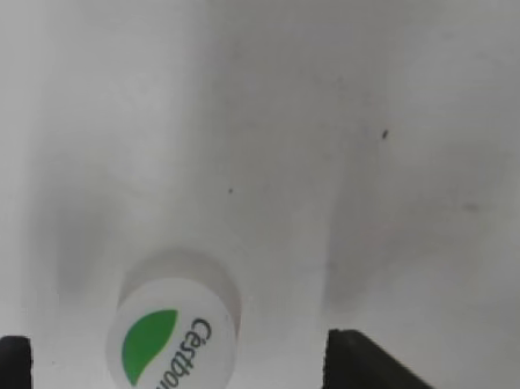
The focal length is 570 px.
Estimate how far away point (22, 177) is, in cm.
13.8
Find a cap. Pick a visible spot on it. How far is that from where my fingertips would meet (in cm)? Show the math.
Where the fingertips would meet: pixel (178, 376), depth ≈ 12.1 cm
Cap: pixel (173, 345), depth ≈ 13.2 cm
Forward = object depth − fingertip depth = 13.2 − 12.1 = 1.1 cm
Right of the fingertips ≈ -0.1 cm
Down from the fingertips ≈ -0.5 cm
Distance = √(forward² + right² + down²) = √(1.1² + (-0.1)² + (-0.5)²) = 1.2 cm
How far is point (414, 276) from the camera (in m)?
0.137
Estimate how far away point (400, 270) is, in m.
0.137
